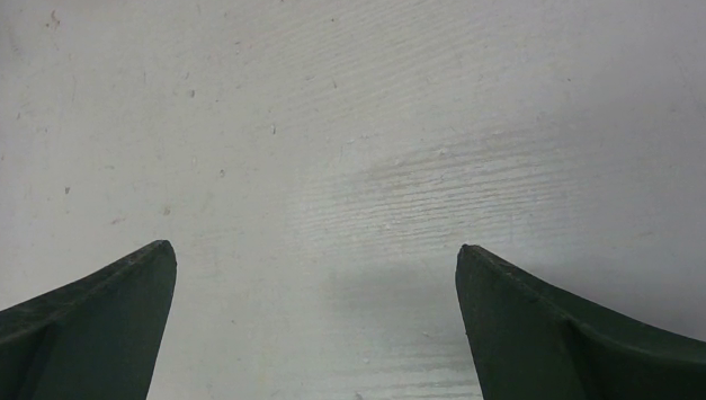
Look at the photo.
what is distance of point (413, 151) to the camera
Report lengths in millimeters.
212 millimeters

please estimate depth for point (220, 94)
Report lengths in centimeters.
26.1 centimeters

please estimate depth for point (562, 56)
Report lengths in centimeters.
18.9 centimeters

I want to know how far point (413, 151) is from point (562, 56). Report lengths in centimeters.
6.7 centimeters

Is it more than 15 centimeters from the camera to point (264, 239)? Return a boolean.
true

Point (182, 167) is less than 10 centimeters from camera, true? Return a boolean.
false

